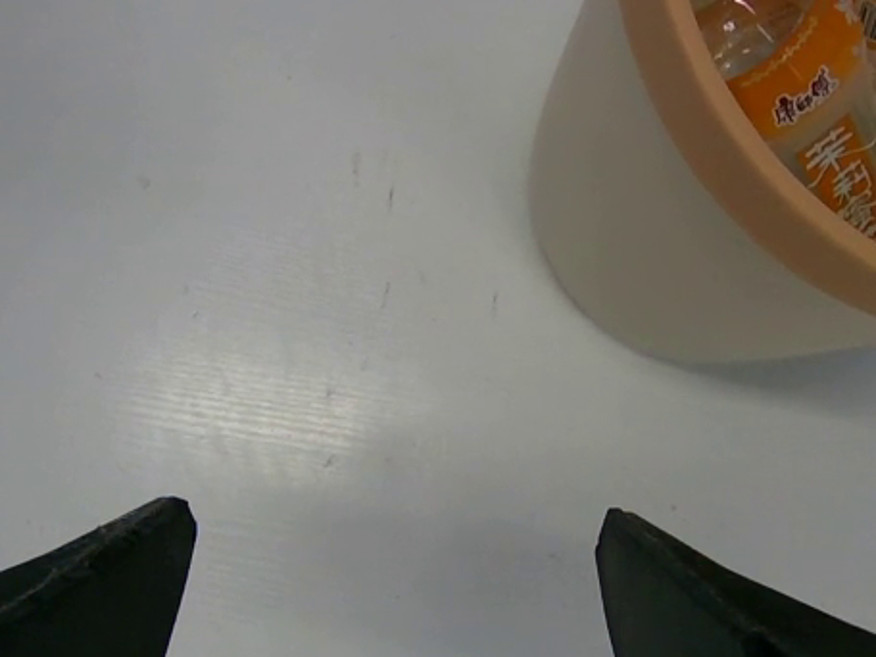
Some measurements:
[request] Which direction and how far sideways to align the fingertips with the bin located at column 673, row 223? A rough figure will do. Reply in plain English.
[reply] 9 cm right, roughly.
[request] how far forward must the claw go to be level with the bin located at column 673, row 223
A rough figure will do. Reply in plain English.
[reply] 13 cm from the fingertips.
